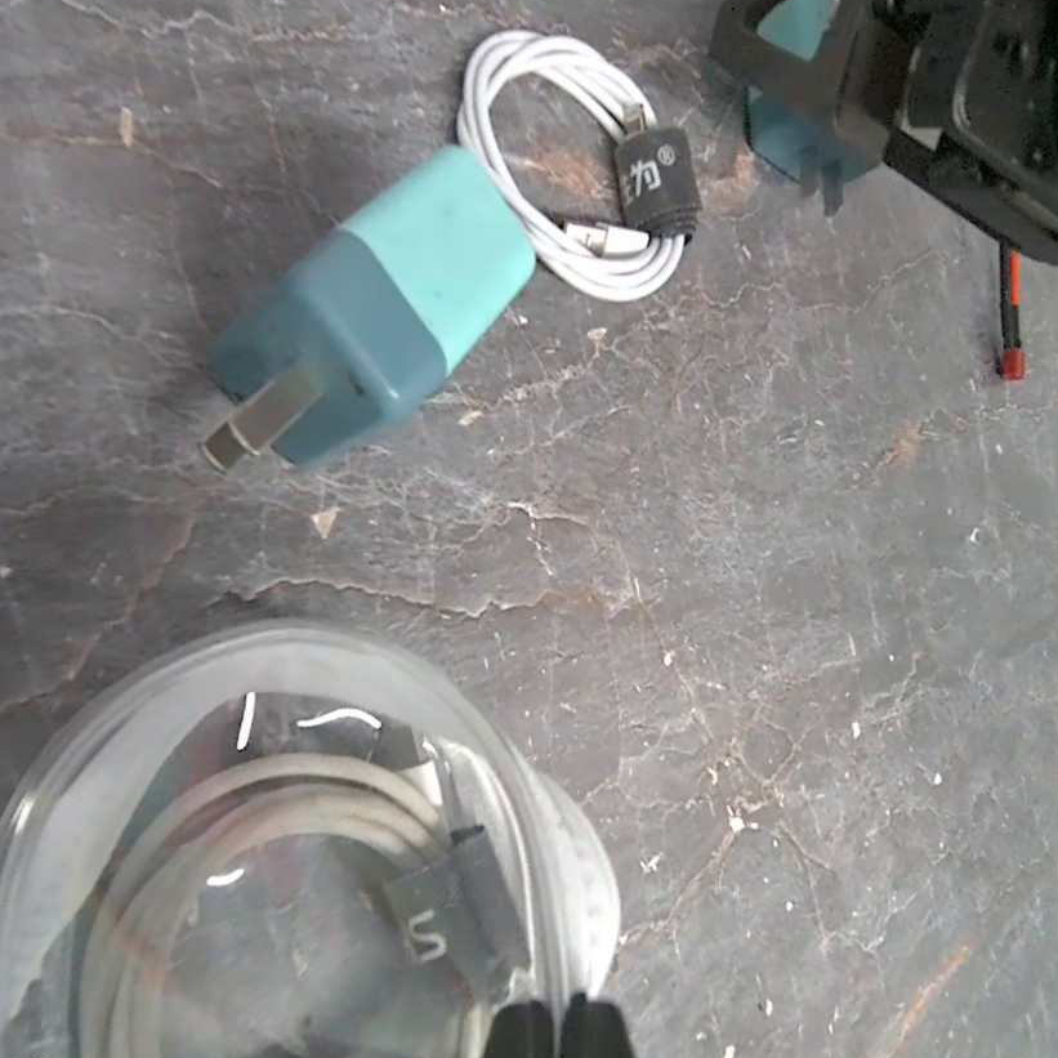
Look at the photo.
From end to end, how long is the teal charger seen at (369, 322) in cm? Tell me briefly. 6.5 centimetres, roughly.
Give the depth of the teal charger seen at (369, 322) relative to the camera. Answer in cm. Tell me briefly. Roughly 13.1 centimetres.
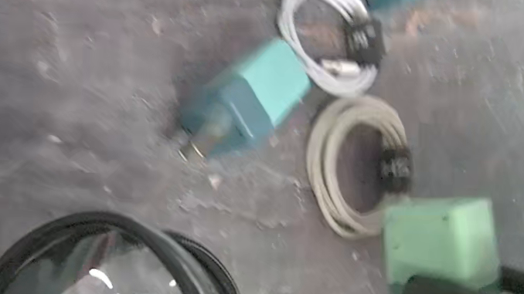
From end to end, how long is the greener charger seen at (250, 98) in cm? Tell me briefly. 6.4 centimetres, roughly.
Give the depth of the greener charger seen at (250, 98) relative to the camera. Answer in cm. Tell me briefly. Roughly 21.4 centimetres.
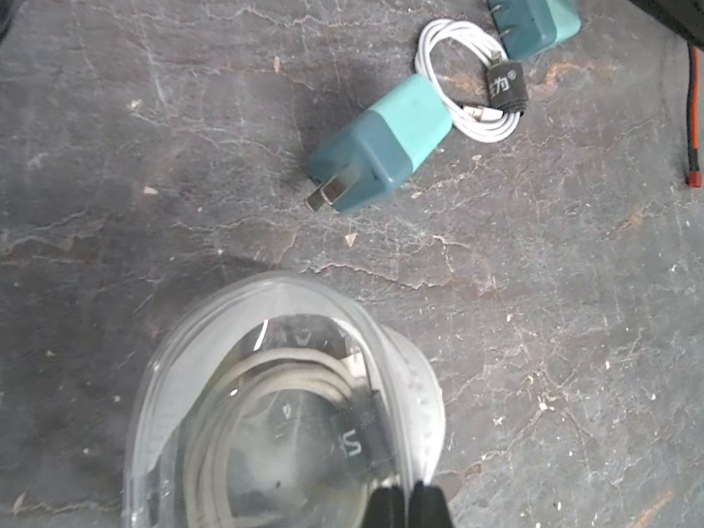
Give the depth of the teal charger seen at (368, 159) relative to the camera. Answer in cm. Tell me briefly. Roughly 17.0 centimetres.
